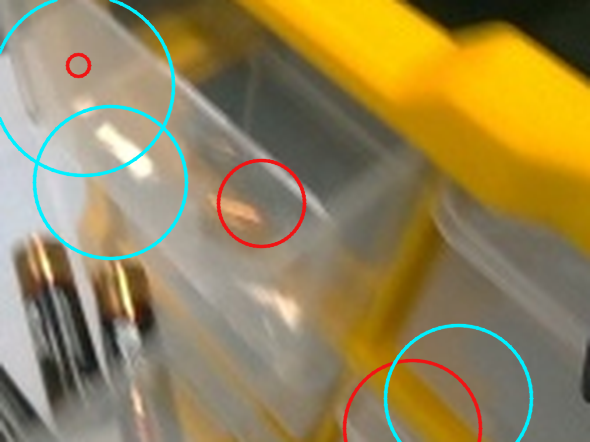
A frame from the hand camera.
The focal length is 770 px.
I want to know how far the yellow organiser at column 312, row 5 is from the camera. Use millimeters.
approx. 135 mm
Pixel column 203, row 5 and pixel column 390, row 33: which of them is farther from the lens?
pixel column 203, row 5
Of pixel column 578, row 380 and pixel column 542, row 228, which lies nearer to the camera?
pixel column 542, row 228
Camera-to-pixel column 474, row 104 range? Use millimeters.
approx. 118 mm
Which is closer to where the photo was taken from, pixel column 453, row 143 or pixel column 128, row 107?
pixel column 453, row 143
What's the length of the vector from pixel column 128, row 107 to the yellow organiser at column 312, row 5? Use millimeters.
approx. 53 mm
